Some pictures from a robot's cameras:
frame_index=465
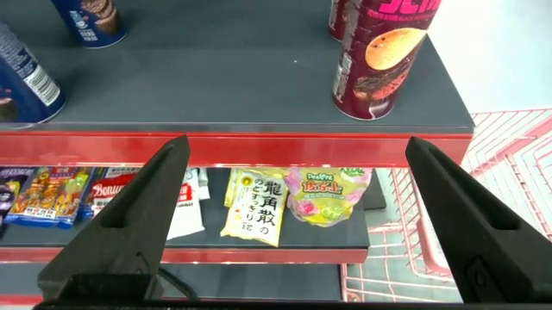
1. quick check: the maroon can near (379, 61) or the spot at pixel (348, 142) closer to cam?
maroon can near (379, 61)
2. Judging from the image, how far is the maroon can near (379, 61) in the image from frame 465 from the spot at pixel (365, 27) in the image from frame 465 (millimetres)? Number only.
31
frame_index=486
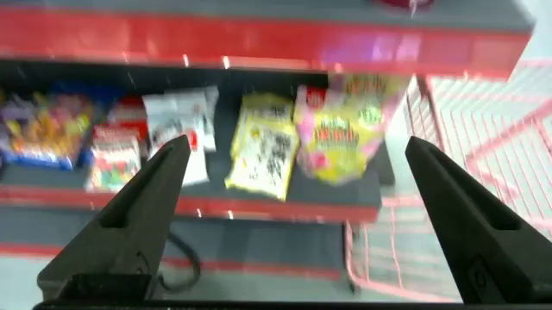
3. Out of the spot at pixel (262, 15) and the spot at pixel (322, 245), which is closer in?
spot at pixel (262, 15)
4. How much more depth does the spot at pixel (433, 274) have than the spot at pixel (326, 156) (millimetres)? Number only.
415
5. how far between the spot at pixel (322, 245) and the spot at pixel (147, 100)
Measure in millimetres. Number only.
681
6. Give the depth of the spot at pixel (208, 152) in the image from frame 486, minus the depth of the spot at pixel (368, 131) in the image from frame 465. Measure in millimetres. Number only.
378
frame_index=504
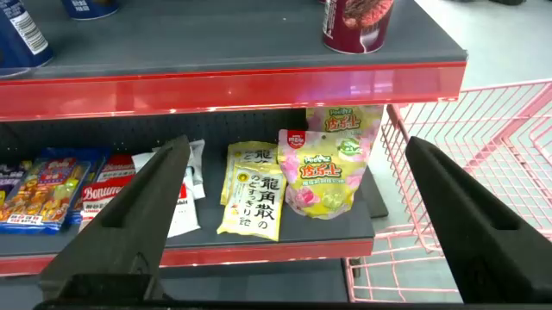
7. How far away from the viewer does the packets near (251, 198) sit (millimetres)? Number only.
641
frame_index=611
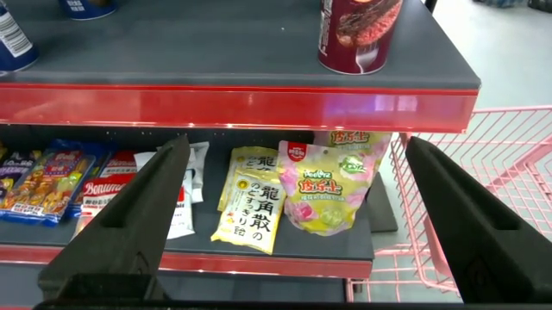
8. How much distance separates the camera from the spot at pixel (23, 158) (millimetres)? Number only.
739
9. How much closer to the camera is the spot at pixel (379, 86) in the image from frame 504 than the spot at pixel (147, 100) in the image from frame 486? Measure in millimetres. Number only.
362
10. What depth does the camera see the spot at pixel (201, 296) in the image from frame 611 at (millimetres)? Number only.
872
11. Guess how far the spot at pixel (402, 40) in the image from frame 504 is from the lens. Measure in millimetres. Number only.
299
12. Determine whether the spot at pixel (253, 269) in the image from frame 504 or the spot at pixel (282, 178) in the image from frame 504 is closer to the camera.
spot at pixel (282, 178) in the image from frame 504
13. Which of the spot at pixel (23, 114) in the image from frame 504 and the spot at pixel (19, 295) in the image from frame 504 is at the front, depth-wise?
spot at pixel (23, 114) in the image from frame 504
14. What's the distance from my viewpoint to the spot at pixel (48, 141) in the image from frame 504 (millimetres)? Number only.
750
